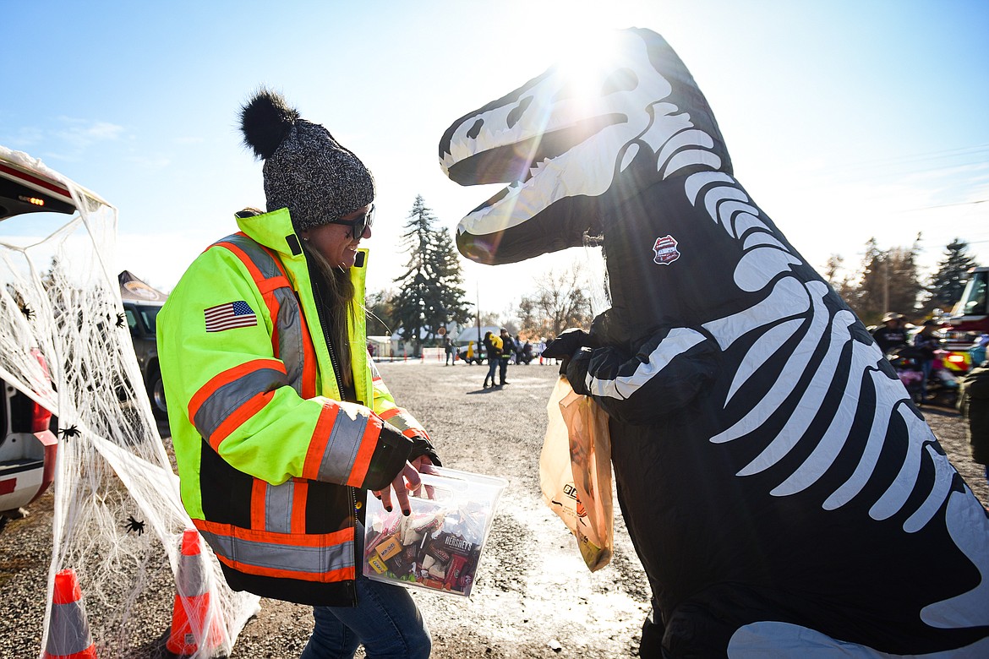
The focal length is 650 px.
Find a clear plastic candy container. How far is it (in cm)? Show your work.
Location: (432, 532)
Edges: (368, 578), (505, 480)
Span in pixels = sqrt((505 - 368)^2 + (578 - 480)^2) = 168 px
Physical span: about 34.8 cm
Depth = focal length * physical span / span in pixels = 650 * 34.8 / 168 = 134.6 cm
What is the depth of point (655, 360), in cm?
115.0
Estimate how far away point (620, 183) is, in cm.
131.5
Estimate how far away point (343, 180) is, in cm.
135.0
